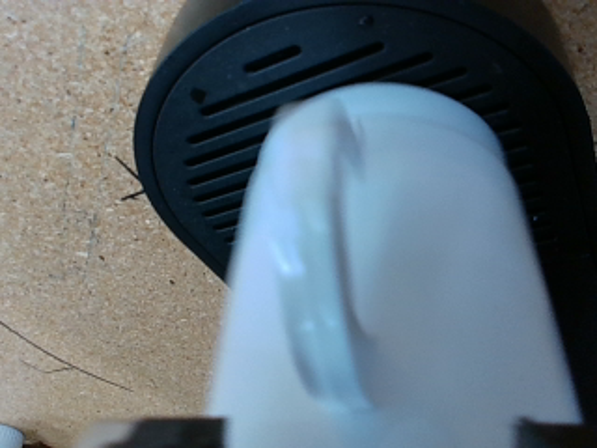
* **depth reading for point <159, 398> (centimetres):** 36
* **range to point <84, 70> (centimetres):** 17
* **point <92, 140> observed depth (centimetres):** 19
